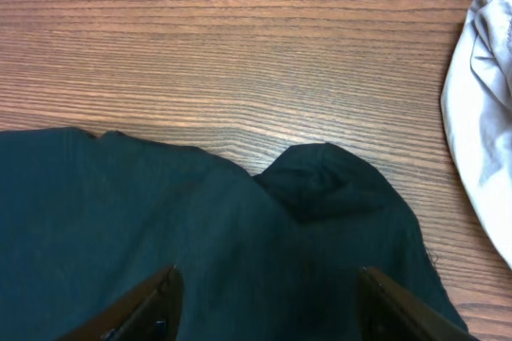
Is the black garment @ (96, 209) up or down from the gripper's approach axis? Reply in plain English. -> In the tool frame, the vertical direction toward the black garment @ (96, 209) is down.
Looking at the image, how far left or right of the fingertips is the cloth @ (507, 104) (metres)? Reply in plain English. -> The off-center distance of the cloth @ (507, 104) from the gripper centerline is 0.156m right.
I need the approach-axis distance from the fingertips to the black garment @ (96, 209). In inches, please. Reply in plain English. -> To be level with the black garment @ (96, 209), the gripper must still advance 5.5in.
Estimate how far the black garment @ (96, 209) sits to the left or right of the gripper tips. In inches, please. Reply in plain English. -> The TCP must translate sideways to align with the black garment @ (96, 209), by 5.5in left.
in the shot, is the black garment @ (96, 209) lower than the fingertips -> No.
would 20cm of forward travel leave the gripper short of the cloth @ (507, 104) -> no
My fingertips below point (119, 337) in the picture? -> No.
